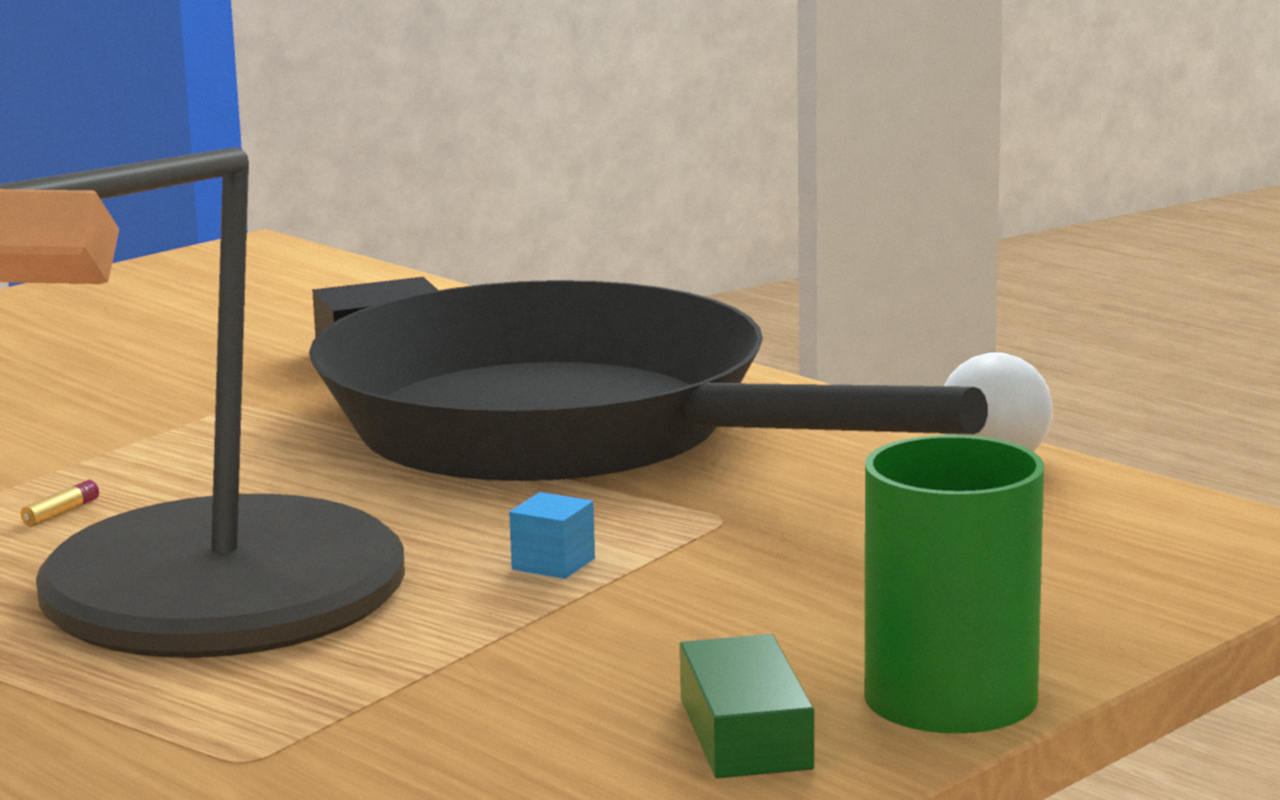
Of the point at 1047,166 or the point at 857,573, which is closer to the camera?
the point at 857,573

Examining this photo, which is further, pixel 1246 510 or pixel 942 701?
pixel 1246 510

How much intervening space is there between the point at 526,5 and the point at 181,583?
3.34m

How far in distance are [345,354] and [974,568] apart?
514 millimetres

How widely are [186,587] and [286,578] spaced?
0.04 meters

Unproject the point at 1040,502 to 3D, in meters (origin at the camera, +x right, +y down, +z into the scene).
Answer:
(0.155, 0.040, 1.006)

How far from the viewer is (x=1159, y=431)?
3.95m

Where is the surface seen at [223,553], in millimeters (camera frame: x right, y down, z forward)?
(-187, 69, 1165)

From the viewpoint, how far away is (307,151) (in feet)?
13.90

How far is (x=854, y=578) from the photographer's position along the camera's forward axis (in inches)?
46.03

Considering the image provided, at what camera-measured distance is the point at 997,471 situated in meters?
1.04

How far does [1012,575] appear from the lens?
3.279 feet

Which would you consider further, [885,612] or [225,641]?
[225,641]

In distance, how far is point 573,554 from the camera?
3.865ft

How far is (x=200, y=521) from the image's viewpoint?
1.21 metres

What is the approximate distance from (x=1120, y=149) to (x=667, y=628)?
421.2cm

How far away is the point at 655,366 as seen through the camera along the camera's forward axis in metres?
1.46
